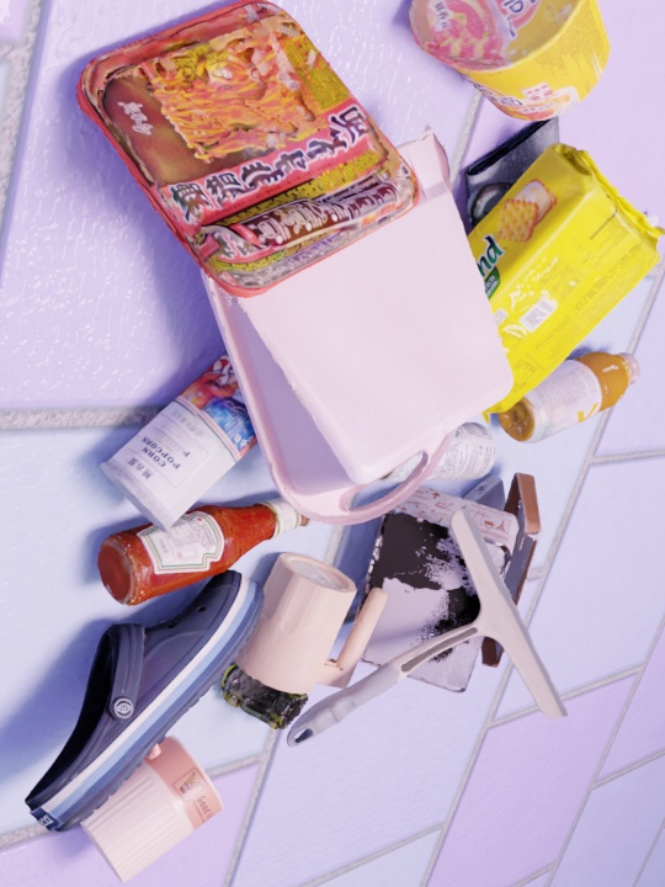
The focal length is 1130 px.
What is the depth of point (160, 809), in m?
0.967
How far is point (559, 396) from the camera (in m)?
1.177
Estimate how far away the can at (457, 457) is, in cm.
108.5
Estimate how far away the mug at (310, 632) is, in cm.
105.0
